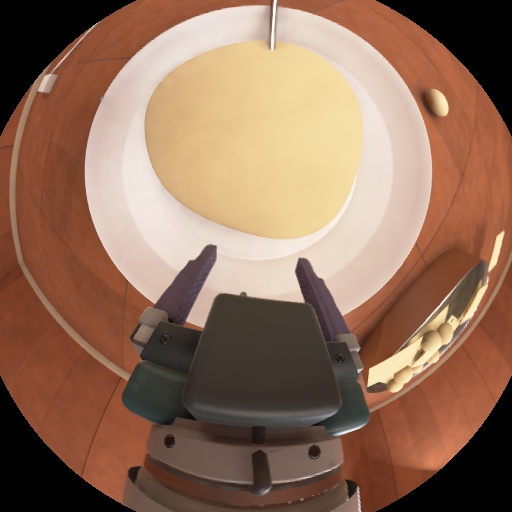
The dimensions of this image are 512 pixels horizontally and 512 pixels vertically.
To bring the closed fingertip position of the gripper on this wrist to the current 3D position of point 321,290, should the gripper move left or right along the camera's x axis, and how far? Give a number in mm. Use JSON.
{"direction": "right", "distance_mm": 46}

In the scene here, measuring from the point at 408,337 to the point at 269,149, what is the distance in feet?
1.832

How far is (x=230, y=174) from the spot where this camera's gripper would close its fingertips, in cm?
12.3

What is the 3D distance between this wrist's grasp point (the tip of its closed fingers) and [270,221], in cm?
8.8

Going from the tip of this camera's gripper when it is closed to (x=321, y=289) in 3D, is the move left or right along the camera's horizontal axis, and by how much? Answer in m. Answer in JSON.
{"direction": "right", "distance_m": 0.046}

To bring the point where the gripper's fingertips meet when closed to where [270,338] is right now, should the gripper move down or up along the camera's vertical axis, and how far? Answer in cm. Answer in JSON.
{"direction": "down", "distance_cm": 1.6}

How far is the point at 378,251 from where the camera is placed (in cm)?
26.4

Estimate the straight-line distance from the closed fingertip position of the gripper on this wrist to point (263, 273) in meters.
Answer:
0.180

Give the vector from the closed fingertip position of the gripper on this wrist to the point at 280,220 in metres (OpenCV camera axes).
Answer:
(0.034, -0.053, 0.066)

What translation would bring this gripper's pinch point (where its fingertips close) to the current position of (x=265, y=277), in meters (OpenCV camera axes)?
(0.018, 0.041, 0.175)

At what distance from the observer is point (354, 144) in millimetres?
184

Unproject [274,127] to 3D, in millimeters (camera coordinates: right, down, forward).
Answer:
(24, -167, 177)

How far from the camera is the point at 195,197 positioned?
22.9 cm

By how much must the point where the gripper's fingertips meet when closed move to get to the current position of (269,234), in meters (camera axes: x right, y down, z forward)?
(0.019, -0.035, 0.081)

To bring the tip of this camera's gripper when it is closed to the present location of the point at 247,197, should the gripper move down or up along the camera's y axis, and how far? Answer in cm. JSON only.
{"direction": "up", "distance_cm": 8.2}

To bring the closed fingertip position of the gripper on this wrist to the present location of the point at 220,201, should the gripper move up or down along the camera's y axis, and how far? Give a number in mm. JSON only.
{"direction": "up", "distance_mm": 79}

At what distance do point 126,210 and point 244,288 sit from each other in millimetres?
291

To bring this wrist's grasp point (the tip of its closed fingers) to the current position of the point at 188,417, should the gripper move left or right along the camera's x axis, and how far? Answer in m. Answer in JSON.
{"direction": "left", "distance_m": 0.019}

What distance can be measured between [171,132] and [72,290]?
88.5 cm

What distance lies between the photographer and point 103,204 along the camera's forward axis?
0.221 metres
